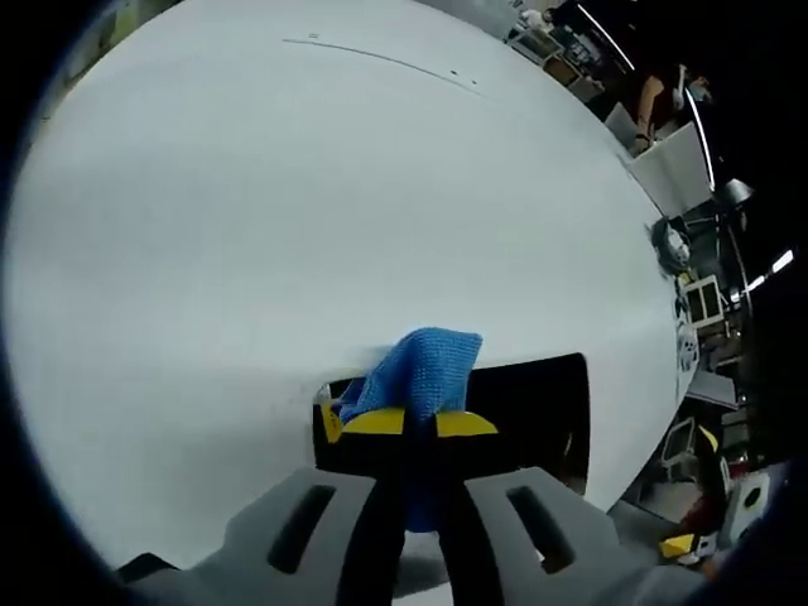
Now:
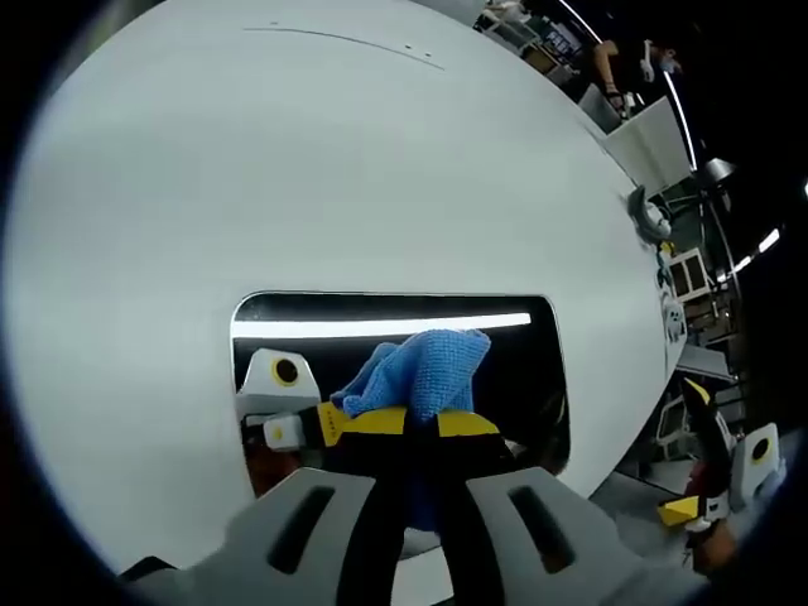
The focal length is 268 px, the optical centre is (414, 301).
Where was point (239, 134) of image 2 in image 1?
[283, 171]
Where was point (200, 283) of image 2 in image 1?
[257, 353]
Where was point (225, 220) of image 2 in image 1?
[279, 282]
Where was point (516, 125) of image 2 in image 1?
[555, 158]
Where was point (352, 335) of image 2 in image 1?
hidden
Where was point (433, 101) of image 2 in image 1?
[480, 135]
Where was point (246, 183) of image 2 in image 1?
[299, 237]
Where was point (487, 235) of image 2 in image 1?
[534, 292]
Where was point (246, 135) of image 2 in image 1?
[292, 173]
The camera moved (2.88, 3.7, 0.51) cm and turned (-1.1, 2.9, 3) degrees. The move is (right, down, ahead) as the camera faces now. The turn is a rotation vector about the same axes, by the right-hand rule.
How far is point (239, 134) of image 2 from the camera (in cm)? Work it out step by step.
In image 1: (283, 171)
Lens distortion: too large to triangulate
Estimated depth: about 13.2 cm
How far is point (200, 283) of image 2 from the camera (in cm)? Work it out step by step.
In image 1: (257, 353)
Lens distortion: too large to triangulate
Estimated depth: about 10.5 cm
